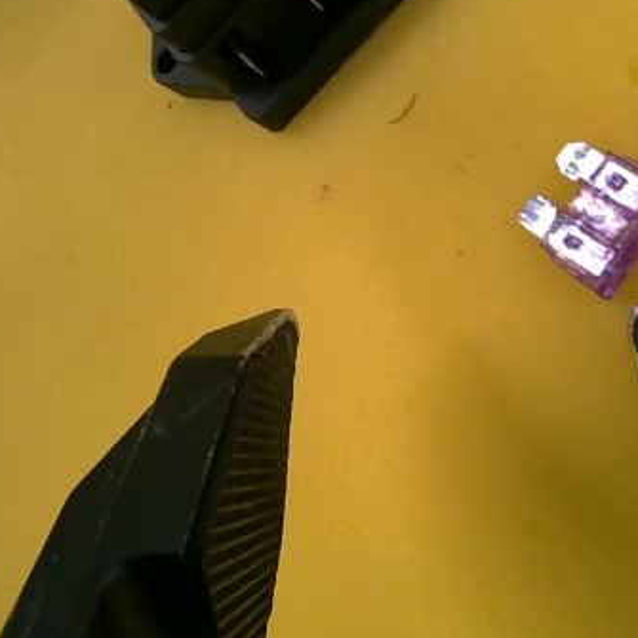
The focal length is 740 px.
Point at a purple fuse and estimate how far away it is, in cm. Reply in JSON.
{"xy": [625, 200], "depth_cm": 10.1}
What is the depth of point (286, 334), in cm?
10.7
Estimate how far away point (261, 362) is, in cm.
8.6
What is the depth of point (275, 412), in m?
0.093
